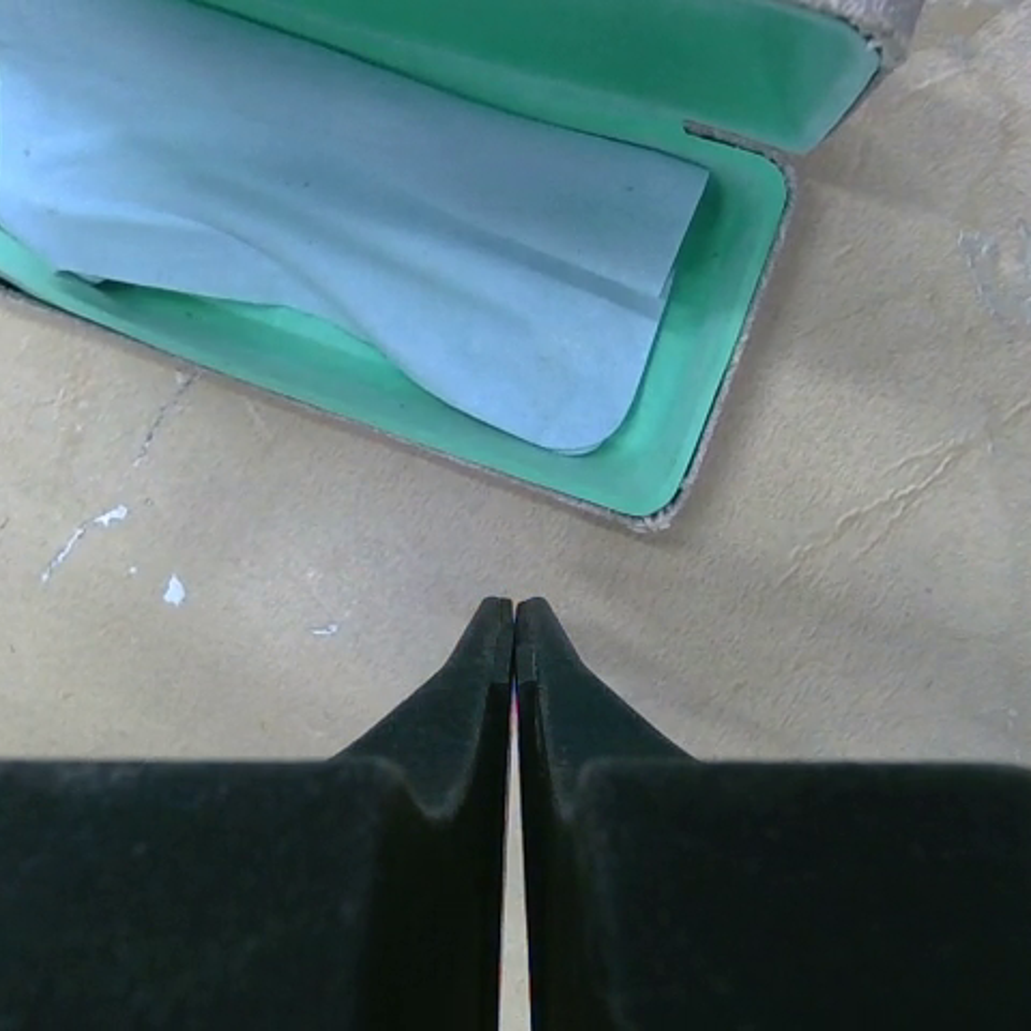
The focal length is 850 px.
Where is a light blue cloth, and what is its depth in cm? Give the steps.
Pixel: (190, 149)
Opposite edges: (256, 304), (338, 55)
Size in pixels = √((338 − 256)² + (304 − 55)²) = 262 px
True size ≈ 4.8 cm
Depth = focal length × true size / size in pixels = 850 × 4.8 / 262 = 15.6 cm
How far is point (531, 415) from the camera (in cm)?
15.9
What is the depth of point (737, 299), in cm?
14.3
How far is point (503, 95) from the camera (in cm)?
14.1
